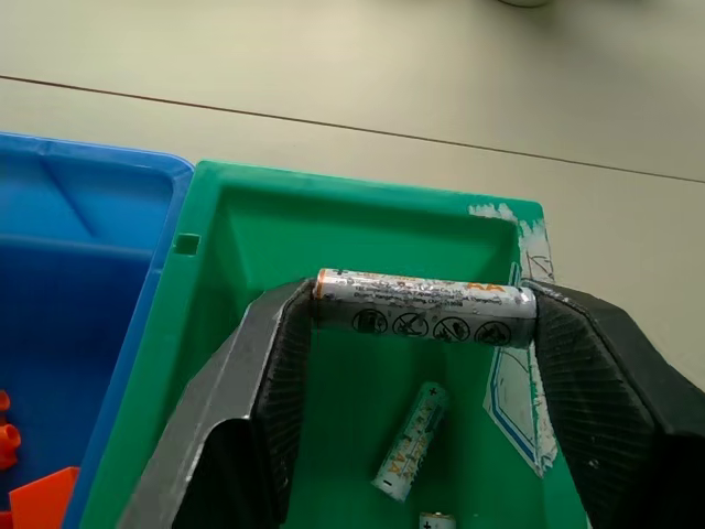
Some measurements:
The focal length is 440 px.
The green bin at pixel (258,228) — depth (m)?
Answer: 0.154 metres
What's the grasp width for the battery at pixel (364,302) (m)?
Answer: 0.013 metres
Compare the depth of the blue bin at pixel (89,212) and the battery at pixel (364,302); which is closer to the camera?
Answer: The battery
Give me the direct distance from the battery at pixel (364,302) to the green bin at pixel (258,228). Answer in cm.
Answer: 7.1 centimetres
